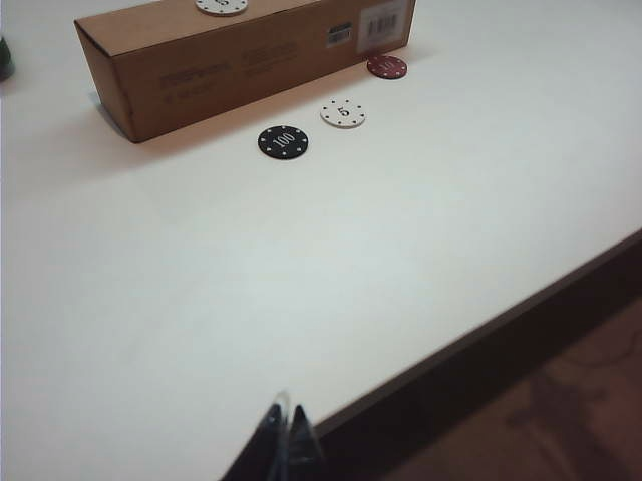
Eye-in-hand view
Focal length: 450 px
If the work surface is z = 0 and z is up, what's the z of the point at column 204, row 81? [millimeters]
31 mm.

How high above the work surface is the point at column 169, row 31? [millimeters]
67 mm.

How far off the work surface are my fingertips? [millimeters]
124 mm.

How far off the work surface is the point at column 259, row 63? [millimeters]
31 mm.

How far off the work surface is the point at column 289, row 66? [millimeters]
20 mm.

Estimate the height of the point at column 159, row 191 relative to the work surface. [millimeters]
0 mm.

